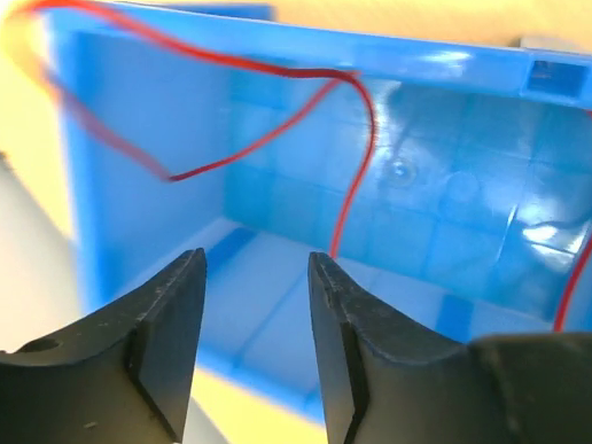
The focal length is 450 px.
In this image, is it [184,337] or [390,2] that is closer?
[184,337]

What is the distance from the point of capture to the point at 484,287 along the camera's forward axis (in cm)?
24.6

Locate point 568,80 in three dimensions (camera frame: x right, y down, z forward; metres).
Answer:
(0.062, -0.032, 0.104)

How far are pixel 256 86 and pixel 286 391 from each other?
0.162 metres

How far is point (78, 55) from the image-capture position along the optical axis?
0.164 meters

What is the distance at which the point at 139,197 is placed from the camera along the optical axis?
0.722 feet

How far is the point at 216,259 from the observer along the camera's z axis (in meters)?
0.261

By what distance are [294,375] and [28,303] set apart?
315mm

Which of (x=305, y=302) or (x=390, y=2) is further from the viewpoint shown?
(x=305, y=302)

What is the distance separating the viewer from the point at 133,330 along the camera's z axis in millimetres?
80

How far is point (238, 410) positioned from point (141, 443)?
1.106 ft

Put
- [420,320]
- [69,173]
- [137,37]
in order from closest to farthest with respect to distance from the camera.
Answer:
[137,37], [69,173], [420,320]

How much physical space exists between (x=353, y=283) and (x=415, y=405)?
6.2 cm

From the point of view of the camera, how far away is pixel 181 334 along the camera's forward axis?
110 mm

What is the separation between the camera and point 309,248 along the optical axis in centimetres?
27.9

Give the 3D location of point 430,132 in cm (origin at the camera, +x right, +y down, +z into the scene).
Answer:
(6.7, -4.4, 22.5)

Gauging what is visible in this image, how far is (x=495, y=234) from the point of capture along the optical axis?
23.3 cm
